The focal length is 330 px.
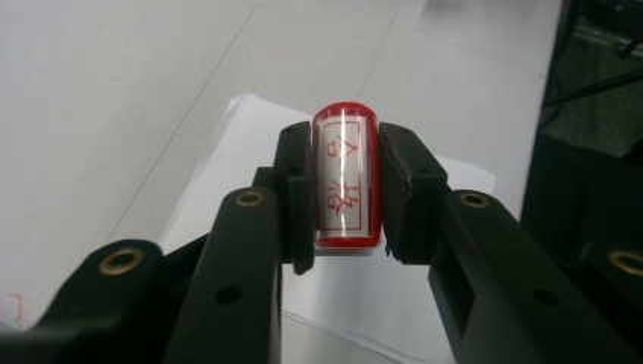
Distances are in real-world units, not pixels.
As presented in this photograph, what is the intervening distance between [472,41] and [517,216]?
0.123 metres

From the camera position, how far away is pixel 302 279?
6.49 inches

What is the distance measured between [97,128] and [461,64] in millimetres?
232

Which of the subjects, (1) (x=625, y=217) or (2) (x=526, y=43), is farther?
(1) (x=625, y=217)

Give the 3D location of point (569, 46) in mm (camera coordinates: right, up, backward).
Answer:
(760, 417, -1001)

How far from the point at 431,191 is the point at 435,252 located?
16 mm

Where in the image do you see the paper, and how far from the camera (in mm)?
(423,296), 165 mm

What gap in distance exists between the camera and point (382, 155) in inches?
4.15

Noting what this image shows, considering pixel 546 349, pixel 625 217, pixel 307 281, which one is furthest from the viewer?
pixel 625 217

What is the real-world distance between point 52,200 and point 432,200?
0.652ft

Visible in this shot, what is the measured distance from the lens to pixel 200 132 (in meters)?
0.194

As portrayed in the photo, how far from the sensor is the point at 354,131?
10.6cm

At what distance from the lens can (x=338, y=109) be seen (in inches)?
4.23

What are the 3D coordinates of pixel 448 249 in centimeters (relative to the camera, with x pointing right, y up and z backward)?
(3.1, -1.6, -8.0)

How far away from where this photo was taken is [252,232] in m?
0.068

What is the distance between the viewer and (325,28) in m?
0.224

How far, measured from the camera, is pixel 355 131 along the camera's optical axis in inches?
4.16

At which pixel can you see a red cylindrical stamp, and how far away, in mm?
(345, 182), 103 mm

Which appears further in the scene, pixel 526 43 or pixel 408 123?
pixel 526 43
